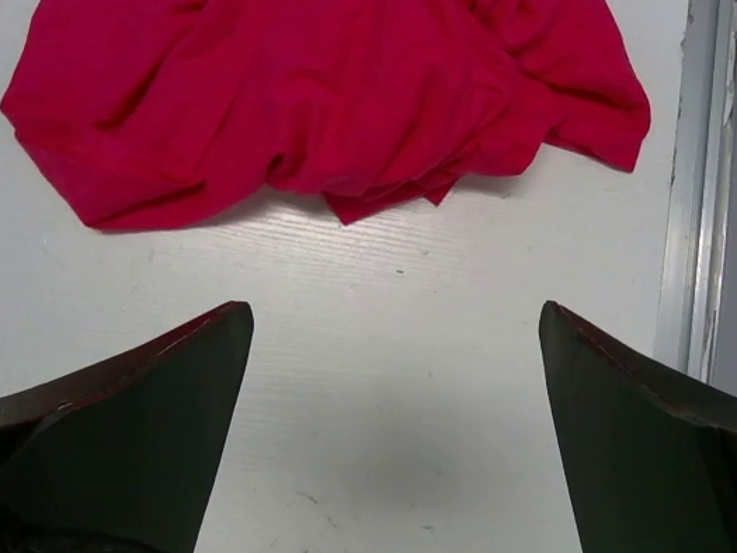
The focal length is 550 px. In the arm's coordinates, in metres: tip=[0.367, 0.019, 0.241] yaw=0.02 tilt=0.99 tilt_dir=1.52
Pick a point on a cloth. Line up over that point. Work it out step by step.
Cloth: at (362, 59)
Spot straight below the gripper: (371, 313)
Error right in the picture ≈ -0.009 m
Error up in the picture ≈ 0.141 m
Picture right, in the arm's axes = (cos(yaw), sin(yaw)) = (cos(0.02), sin(0.02)) = (1.000, 0.020)
Picture up, in the arm's axes = (-sin(yaw), cos(yaw)) = (-0.020, 1.000)
Move = error right × picture right + error up × picture up = -0.009 × (1.000, 0.020) + 0.141 × (-0.020, 1.000) = (-0.012, 0.141) m
New position = tip + move = (0.367, 0.019) + (-0.012, 0.141) = (0.355, 0.160) m
Distance to move = √((-0.012)² + 0.141²) = 0.142 m
Lined up before the move (within 0.02 m)? 0.142 ≥ 0.02, so no
